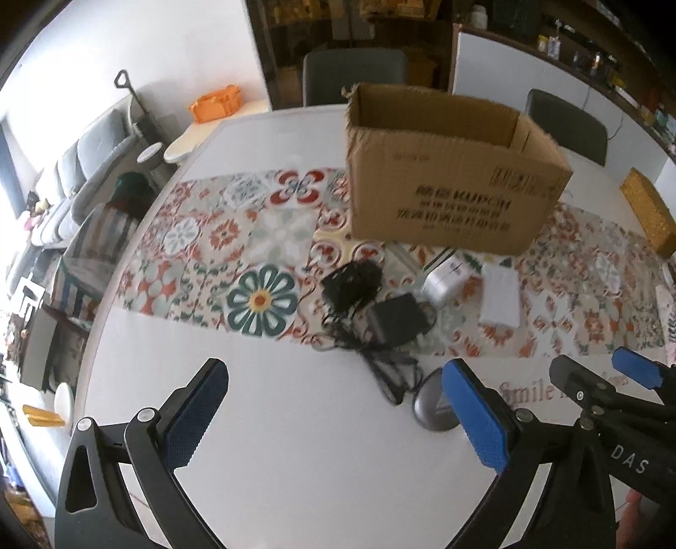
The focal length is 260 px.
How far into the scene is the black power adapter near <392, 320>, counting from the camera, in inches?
~9.4in
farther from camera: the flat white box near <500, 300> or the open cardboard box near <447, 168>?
The flat white box
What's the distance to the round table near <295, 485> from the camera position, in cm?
~19.4cm
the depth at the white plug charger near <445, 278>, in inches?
~9.3in
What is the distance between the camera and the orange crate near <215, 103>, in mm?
~1100mm
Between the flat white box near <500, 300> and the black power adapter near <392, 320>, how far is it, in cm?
~13.1cm
